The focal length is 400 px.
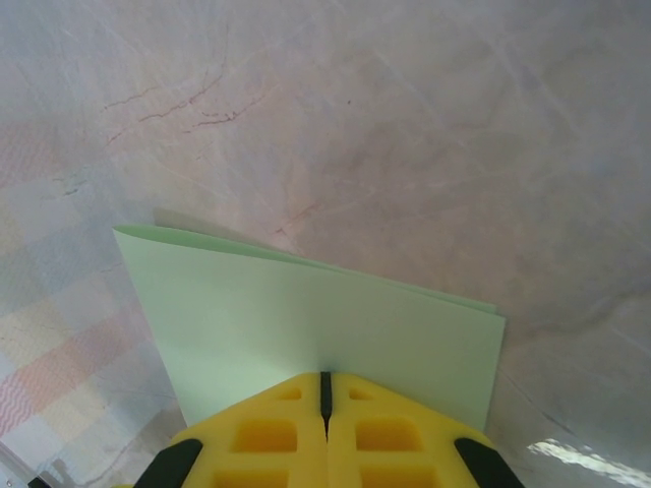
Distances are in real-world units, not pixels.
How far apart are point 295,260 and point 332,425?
32mm

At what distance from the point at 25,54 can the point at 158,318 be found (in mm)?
79

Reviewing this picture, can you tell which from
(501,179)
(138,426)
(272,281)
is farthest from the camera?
(138,426)

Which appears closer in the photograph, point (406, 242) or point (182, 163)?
point (406, 242)

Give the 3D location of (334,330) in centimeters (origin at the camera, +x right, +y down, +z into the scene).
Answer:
(0.3, 1.8, 8.3)

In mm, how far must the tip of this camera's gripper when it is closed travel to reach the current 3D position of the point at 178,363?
60

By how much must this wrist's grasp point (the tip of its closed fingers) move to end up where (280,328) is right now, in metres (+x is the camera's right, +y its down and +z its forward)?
(-0.011, -0.016, 0.000)

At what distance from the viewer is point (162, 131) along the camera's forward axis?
0.286 ft

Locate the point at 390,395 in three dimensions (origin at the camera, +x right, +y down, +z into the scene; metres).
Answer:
(0.013, 0.029, 0.077)

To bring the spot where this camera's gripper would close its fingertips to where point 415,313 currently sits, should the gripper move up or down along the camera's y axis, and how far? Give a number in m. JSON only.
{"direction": "up", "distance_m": 0.023}

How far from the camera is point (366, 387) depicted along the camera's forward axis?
0.08 metres

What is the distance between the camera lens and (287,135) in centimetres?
7.0

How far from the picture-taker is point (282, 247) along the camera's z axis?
83 millimetres

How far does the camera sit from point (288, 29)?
0.06 meters

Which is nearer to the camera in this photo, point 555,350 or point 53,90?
point 555,350

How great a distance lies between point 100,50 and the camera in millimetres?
87

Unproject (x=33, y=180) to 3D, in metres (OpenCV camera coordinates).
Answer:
(-0.096, -0.022, 0.132)

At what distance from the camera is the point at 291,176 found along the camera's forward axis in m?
0.07

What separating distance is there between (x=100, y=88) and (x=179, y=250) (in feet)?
0.14

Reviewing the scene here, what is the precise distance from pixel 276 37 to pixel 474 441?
7.1cm

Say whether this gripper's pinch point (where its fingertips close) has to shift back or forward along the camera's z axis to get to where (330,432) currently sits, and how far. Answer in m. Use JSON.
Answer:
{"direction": "back", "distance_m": 0.028}

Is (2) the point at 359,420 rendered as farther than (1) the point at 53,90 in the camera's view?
No

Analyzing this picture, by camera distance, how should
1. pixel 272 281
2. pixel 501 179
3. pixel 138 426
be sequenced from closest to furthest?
pixel 501 179
pixel 272 281
pixel 138 426

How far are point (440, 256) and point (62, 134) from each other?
107 mm

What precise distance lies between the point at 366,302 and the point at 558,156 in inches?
1.57

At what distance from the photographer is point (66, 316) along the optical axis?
171 millimetres

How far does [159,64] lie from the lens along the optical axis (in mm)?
79
